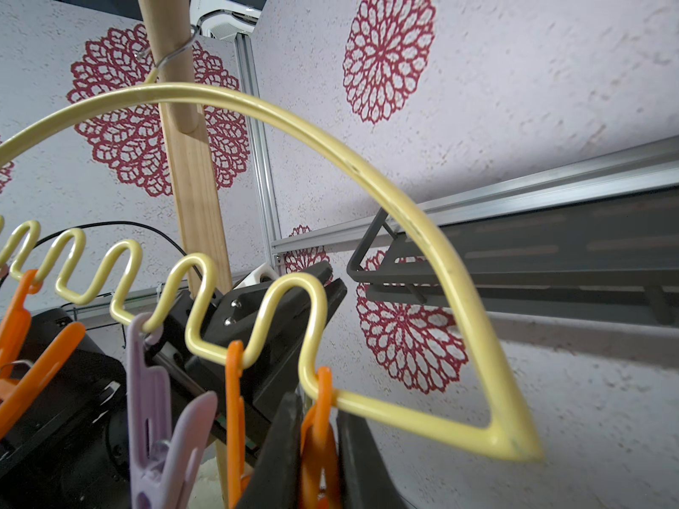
Do you think pixel (225, 43) or pixel (552, 183) is closer to the camera? Pixel (552, 183).
how far is pixel (82, 392) from pixel (236, 308) in real life 9.8 centimetres.
Find the depth of pixel (216, 153). 68.4 centimetres.
Give me the range from the camera to pixel (3, 48). 46.5 centimetres.
More than 9 centimetres between the camera and pixel (236, 308)? Yes.
distance from camera to pixel (82, 392)? 15.8 centimetres.
what depth is pixel (624, 65) at 23.2 centimetres.
